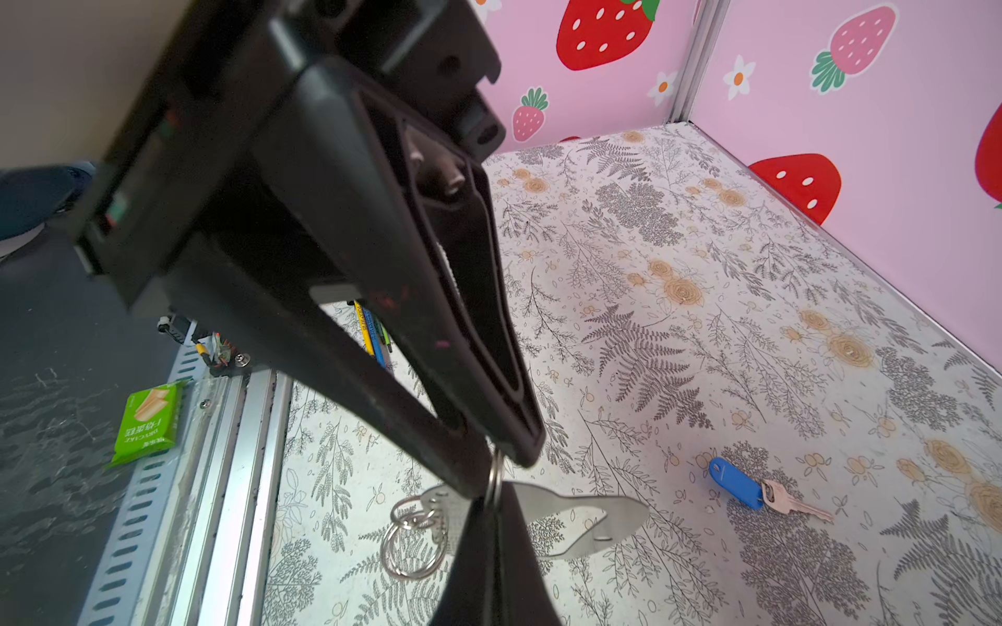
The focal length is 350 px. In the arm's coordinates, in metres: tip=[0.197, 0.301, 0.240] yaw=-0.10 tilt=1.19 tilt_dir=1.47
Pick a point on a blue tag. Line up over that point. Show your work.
Blue tag: pixel (735, 484)
Going straight down, the gripper lands at: (493, 586)
Error right in the image ≈ 0.206 m
Error up in the image ≈ 0.062 m
Image right, in the arm's axes = (cos(yaw), sin(yaw)) = (cos(-0.10), sin(-0.10)) = (0.995, -0.100)
Image up, in the arm's axes = (-sin(yaw), cos(yaw)) = (0.100, 0.995)
Move = error right × image right + error up × image up = 0.206 × (0.995, -0.100) + 0.062 × (0.100, 0.995) = (0.211, 0.041) m
Target = tip + move = (0.197, 0.301) + (0.211, 0.041) = (0.408, 0.342) m
Distance to move = √(0.211² + 0.041²) = 0.215 m
Lined up before moving (within 0.02 m)? 0.215 ≥ 0.02, so no
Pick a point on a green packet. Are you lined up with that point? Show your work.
Green packet: pixel (145, 420)
Going straight down, the gripper lands at: (493, 586)
Error right in the image ≈ -0.339 m
Error up in the image ≈ 0.124 m
Image right, in the arm's axes = (cos(yaw), sin(yaw)) = (cos(-0.10), sin(-0.10)) = (0.995, -0.100)
Image up, in the arm's axes = (-sin(yaw), cos(yaw)) = (0.100, 0.995)
Move = error right × image right + error up × image up = -0.339 × (0.995, -0.100) + 0.124 × (0.100, 0.995) = (-0.325, 0.157) m
Target = tip + move = (0.197, 0.301) + (-0.325, 0.157) = (-0.128, 0.458) m
Distance to move = √((-0.325)² + 0.157²) = 0.361 m
Lined up (within 0.02 m)? 0.361 ≥ 0.02, so no
